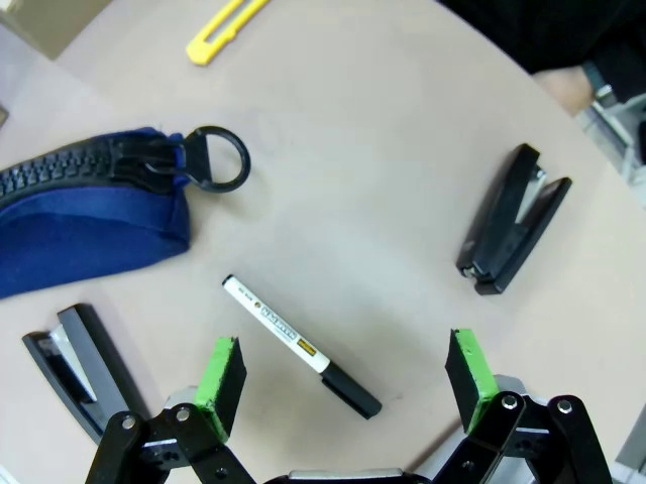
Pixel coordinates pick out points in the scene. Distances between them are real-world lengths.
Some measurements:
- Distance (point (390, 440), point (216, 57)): 319 mm.
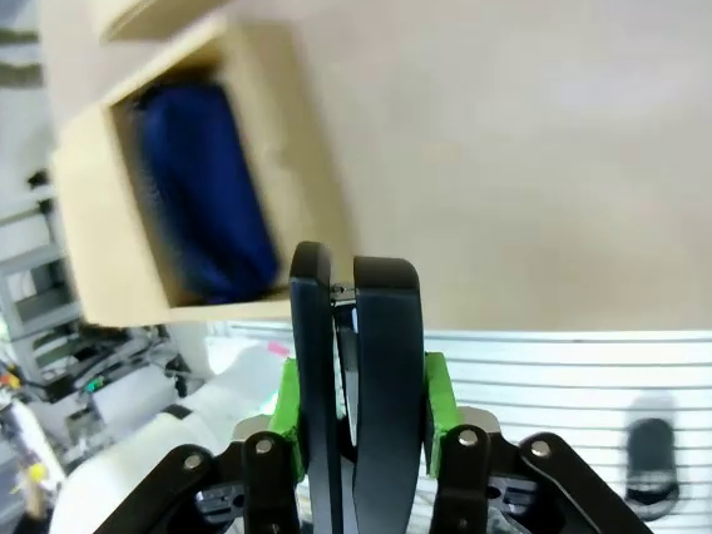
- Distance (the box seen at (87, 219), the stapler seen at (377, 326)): 471 mm.
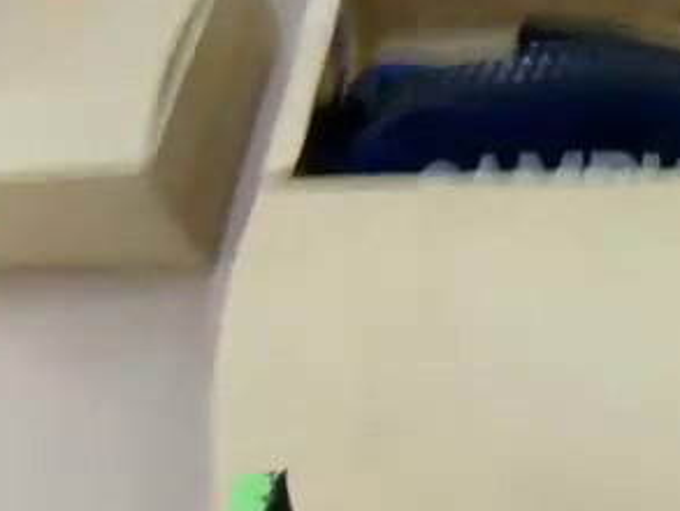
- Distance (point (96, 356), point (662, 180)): 289 mm.
